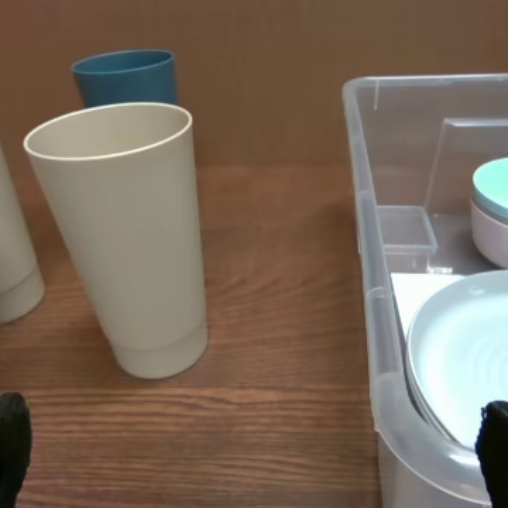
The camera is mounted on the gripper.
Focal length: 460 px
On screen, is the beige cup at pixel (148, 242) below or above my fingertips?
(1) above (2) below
1
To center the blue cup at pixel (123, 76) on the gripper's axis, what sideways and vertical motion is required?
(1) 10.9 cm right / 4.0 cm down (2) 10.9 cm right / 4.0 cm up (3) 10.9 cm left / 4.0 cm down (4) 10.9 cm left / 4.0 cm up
4
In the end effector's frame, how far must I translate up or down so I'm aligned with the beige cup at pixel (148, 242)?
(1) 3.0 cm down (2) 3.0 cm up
1
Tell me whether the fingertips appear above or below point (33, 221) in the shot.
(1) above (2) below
2
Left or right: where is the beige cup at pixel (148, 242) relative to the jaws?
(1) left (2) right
1
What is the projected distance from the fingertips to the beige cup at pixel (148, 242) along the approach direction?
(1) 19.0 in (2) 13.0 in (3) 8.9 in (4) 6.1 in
4
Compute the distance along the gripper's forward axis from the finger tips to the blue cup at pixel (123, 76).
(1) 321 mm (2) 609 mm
1
